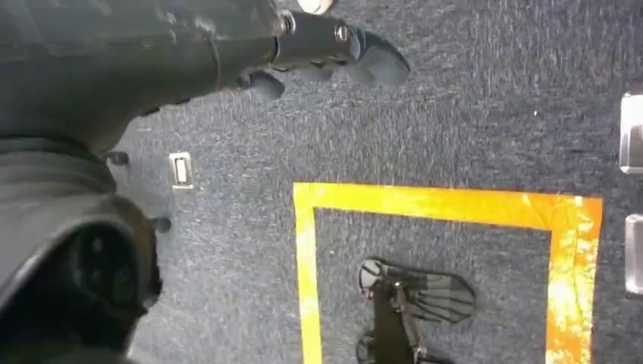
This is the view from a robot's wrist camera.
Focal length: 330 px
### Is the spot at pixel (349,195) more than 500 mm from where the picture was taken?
yes

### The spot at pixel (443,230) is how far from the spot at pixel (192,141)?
Just about 713 mm.

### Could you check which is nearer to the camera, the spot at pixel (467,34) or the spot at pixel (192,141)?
The spot at pixel (467,34) is the nearer one.

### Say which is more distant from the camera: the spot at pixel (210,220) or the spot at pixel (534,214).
The more distant is the spot at pixel (210,220).

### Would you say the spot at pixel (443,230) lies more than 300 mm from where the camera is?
yes

